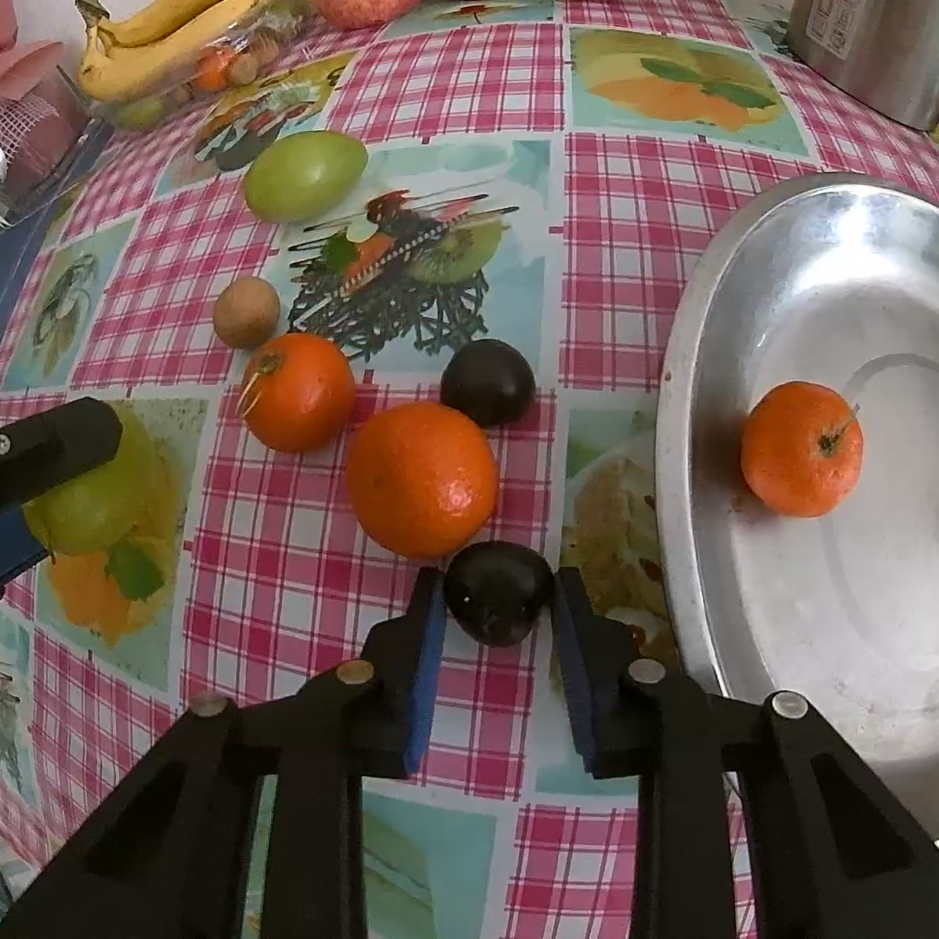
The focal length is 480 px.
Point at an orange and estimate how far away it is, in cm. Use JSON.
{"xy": [423, 476], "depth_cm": 11.2}
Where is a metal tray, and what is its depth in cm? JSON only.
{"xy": [832, 597], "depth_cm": 11.6}
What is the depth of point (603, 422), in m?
0.141
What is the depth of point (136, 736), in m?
0.130
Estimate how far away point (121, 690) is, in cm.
13.7
